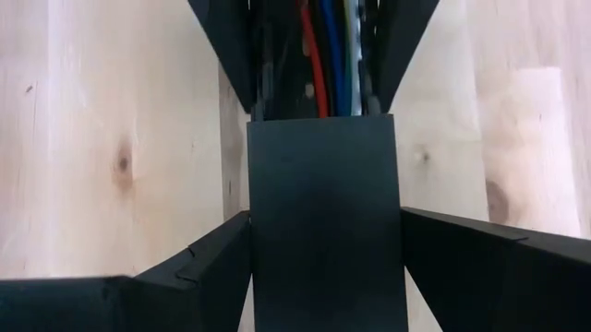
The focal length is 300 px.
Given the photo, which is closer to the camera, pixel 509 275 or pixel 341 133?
pixel 509 275

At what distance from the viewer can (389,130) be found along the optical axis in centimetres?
9.8

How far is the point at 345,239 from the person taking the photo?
0.097 metres

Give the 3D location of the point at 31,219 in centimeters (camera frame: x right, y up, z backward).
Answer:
(-13.4, -2.5, -15.0)

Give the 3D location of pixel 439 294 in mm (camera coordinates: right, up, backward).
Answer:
(39, -35, -83)

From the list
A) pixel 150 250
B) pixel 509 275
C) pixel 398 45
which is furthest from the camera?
pixel 150 250

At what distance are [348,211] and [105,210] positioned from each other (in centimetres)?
12.5

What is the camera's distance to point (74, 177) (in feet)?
0.498

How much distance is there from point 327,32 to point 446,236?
7.9 centimetres

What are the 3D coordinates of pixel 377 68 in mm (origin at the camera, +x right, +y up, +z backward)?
(28, 35, -107)

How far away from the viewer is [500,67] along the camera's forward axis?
6.05 inches

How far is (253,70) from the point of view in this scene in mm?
110

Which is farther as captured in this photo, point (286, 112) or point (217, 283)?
point (286, 112)

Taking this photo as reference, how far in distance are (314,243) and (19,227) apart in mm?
154

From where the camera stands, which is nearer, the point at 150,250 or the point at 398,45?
the point at 398,45

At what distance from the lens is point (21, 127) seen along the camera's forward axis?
6.06 inches

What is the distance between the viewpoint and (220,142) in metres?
0.152

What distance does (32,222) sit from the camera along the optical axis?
0.150 meters

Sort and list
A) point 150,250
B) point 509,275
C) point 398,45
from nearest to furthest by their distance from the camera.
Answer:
point 509,275, point 398,45, point 150,250

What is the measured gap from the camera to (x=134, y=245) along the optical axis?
0.149 m

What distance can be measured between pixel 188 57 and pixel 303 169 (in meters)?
0.101

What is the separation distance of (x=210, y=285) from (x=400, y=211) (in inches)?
2.49

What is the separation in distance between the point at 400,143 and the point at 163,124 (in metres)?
0.120
